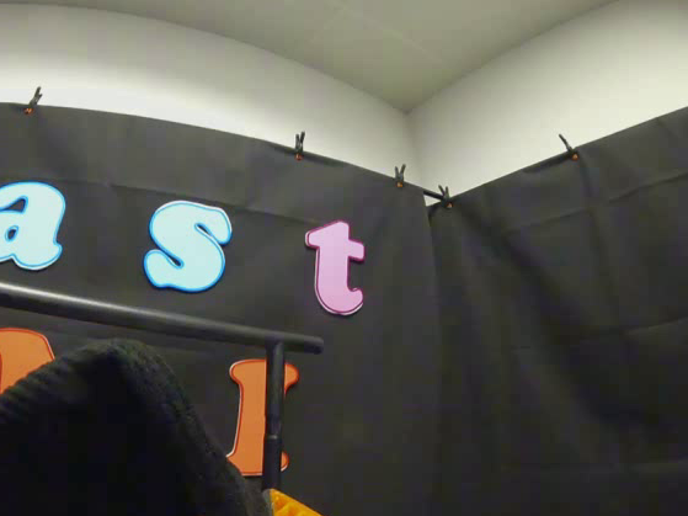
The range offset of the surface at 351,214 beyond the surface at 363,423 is 0.24 meters.
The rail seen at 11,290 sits 0.17 meters from the camera.
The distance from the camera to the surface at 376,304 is 1.08 meters.
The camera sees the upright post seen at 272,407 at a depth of 0.33 meters.
